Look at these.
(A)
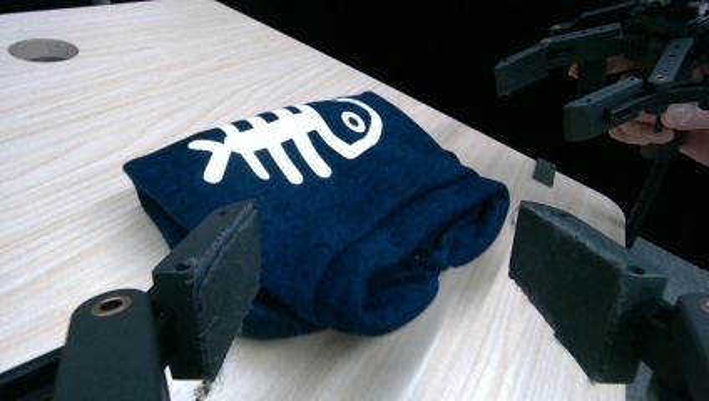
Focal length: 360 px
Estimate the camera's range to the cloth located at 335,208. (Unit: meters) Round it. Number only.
0.22
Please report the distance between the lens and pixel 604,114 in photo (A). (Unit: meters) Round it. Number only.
0.20
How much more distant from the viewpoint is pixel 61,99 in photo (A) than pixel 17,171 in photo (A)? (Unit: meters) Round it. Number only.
0.06
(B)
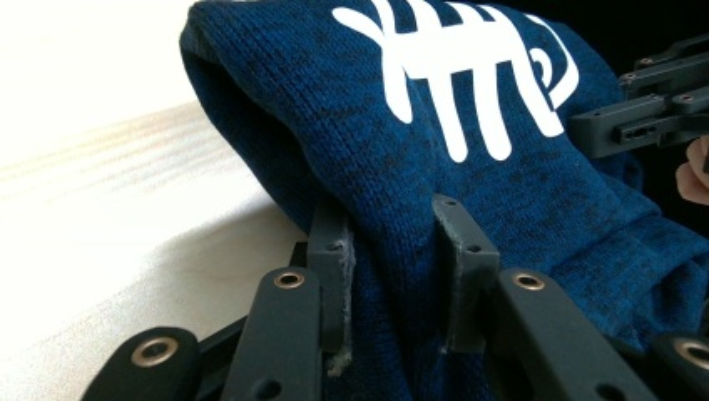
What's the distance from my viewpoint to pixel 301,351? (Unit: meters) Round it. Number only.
0.05
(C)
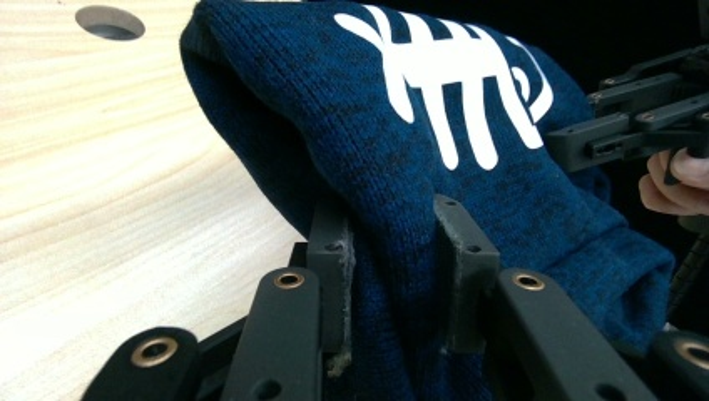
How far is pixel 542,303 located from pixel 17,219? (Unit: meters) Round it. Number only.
0.25
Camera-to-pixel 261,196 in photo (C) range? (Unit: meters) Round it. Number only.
0.27
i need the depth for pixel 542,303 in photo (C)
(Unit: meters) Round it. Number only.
0.06
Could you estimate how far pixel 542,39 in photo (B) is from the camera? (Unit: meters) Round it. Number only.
0.17
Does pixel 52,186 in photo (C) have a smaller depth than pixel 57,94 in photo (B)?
no
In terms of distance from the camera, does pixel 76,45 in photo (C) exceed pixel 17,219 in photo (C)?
yes
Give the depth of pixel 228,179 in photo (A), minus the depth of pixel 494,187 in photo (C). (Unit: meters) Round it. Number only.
0.05
